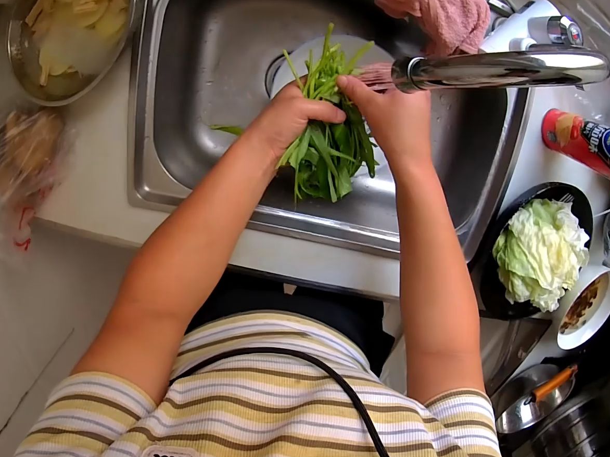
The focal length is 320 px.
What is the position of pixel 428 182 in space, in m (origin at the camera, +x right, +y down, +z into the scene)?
(0.116, -0.043, 0.280)

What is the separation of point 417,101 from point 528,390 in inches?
28.67

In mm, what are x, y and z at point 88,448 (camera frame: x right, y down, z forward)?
(-127, 136, 126)

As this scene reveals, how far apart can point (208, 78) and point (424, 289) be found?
0.492m

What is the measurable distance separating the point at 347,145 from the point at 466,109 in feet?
1.055

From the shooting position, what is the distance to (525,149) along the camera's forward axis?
397 mm

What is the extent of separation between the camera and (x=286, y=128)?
1.017 ft

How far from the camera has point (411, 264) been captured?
0.310 meters

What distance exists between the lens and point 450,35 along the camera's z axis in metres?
0.280

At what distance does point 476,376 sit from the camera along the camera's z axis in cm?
27.8

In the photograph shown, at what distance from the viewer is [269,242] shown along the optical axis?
1.547 ft

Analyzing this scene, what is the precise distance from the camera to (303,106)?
0.298 metres

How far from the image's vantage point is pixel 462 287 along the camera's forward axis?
29.3cm

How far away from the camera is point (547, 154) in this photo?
407mm

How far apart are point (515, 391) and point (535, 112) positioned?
0.628 metres

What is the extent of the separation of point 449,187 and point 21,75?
28.89 inches

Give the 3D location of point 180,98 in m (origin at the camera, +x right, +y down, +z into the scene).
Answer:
(-0.207, -0.228, 0.488)
